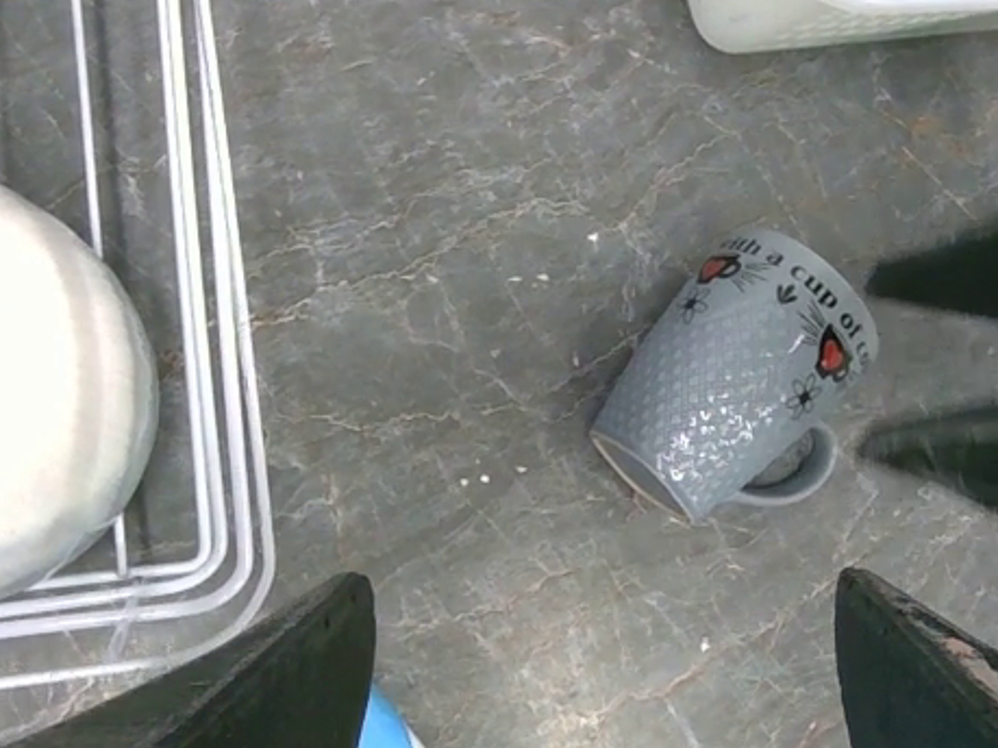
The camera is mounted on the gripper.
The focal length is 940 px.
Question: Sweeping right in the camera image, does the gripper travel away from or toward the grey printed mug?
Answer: toward

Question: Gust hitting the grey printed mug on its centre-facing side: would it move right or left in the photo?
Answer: right

